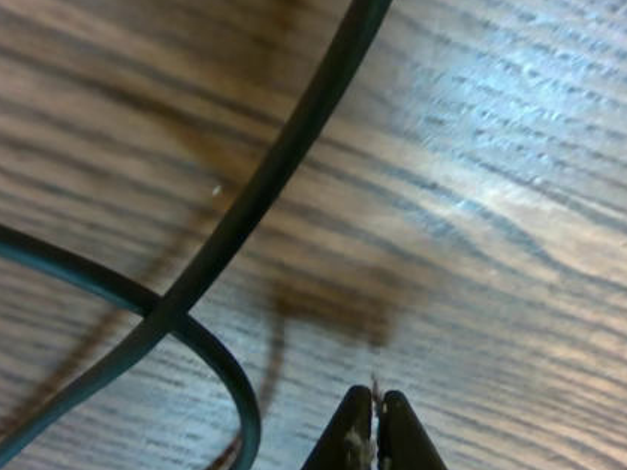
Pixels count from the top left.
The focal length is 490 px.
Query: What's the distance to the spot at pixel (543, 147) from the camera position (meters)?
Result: It's roughly 0.093 m from the lens.
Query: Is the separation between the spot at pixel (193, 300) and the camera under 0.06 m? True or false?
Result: False.
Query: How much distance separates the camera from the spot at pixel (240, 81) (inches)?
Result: 3.7 in from the camera.
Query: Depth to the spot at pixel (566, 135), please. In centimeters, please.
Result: That's 9.2 cm.
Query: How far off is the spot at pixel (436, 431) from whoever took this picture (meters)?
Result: Looks like 0.114 m.
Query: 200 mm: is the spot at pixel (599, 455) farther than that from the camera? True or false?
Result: False.
